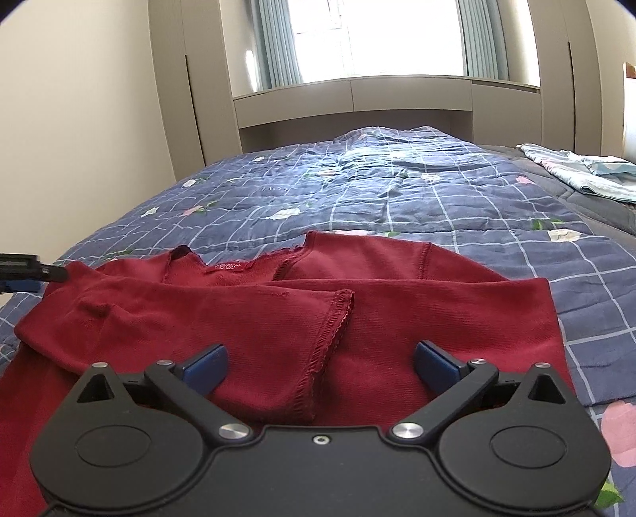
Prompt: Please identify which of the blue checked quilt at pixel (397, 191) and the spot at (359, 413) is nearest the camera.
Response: The spot at (359, 413).

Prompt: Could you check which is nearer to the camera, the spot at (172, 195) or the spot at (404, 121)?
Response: The spot at (172, 195).

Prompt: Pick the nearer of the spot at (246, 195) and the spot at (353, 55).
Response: The spot at (246, 195).

